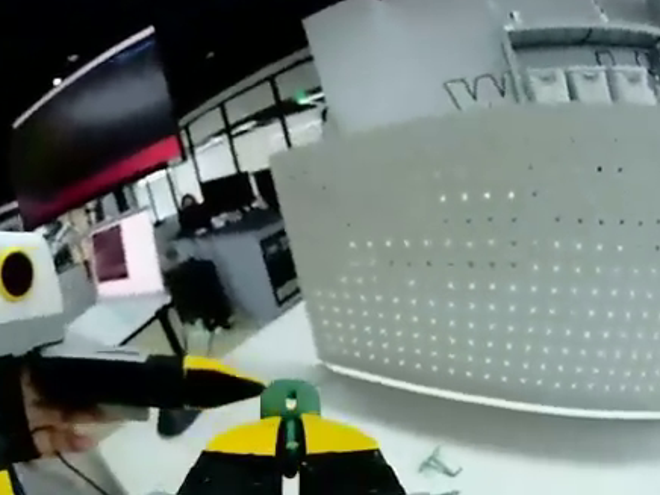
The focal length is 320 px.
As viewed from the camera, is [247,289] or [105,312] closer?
[105,312]

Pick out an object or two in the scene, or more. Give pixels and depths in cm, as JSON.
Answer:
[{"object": "mounting plate", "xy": [527, 271], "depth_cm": 30.3}, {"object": "hook assembly", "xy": [288, 403], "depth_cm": 11.8}, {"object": "loose hooks", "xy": [438, 465], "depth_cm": 29.8}]

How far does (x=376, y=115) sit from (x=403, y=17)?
0.999 metres

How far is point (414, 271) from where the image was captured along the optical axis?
1.271 feet

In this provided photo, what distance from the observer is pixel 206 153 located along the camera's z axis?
485.7 cm

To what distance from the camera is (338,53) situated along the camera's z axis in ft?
8.345

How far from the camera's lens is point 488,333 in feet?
1.153

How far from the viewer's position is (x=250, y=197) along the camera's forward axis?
320.1 cm

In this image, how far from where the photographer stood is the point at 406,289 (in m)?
0.402

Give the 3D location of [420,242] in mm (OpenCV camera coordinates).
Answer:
(107, -6, 371)

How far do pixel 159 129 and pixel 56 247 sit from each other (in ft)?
14.975

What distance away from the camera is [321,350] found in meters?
0.537

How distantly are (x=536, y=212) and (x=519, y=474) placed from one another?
0.288m

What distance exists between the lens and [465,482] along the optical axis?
26.7 centimetres

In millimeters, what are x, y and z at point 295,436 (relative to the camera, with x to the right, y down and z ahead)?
(-10, 67, 99)

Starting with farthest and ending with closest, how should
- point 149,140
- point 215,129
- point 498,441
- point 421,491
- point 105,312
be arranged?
point 215,129
point 105,312
point 149,140
point 498,441
point 421,491

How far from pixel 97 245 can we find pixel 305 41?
3317 mm

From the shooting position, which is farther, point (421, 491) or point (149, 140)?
point (149, 140)
